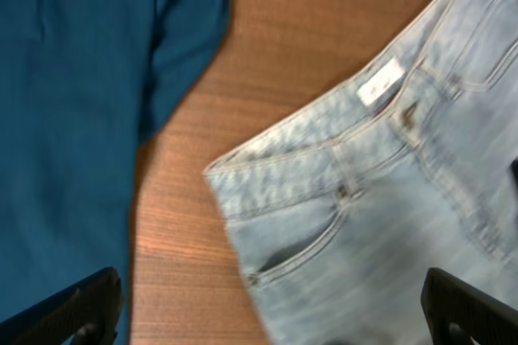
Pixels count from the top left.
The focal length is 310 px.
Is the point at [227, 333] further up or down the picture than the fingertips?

down

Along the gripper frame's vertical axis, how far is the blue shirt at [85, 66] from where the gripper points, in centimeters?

up: 4.5 cm

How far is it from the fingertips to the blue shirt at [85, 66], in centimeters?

about 20.2 cm

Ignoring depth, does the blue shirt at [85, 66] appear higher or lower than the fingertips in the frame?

higher

